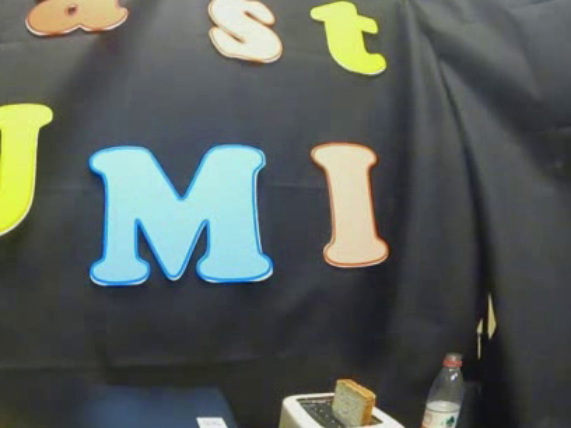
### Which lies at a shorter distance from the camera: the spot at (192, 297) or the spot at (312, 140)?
The spot at (192, 297)

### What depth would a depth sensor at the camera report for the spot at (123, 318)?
Approximately 79.2 centimetres

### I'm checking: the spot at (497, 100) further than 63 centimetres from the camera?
Yes

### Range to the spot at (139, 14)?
Approximately 94.6 centimetres

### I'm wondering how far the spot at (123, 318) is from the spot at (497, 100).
Approximately 102.6 centimetres

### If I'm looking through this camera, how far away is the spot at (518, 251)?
Approximately 88.6 centimetres

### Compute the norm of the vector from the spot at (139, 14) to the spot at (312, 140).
Approximately 53.2 centimetres

